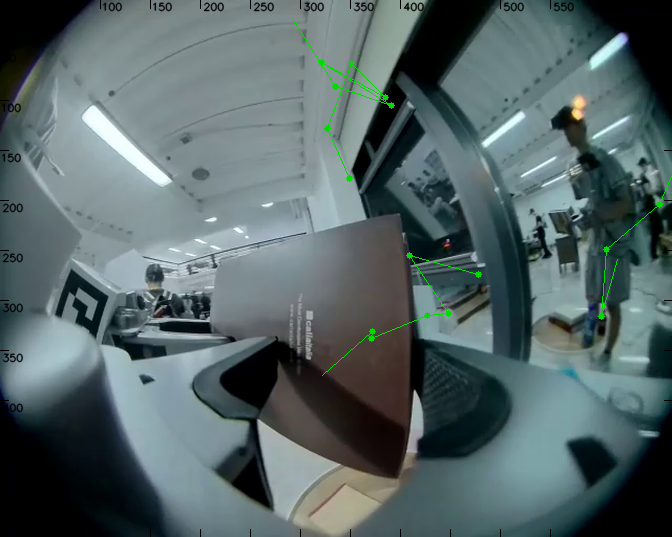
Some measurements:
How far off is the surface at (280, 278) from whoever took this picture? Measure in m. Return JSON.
{"result_m": 0.120}
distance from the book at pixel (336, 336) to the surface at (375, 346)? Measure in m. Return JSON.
{"result_m": 0.025}
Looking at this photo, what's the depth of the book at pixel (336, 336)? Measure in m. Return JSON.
{"result_m": 0.094}
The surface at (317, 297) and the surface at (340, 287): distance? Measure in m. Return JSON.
{"result_m": 0.018}
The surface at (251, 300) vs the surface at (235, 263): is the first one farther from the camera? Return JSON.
{"result": false}
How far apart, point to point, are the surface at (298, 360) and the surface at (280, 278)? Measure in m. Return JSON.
{"result_m": 0.063}
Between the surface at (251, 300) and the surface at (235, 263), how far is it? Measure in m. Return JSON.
{"result_m": 0.053}
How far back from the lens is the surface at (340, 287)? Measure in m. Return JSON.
{"result_m": 0.100}
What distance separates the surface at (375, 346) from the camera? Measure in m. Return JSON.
{"result_m": 0.083}
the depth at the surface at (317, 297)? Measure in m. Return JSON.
{"result_m": 0.104}
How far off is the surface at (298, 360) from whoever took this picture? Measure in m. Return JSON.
{"result_m": 0.100}
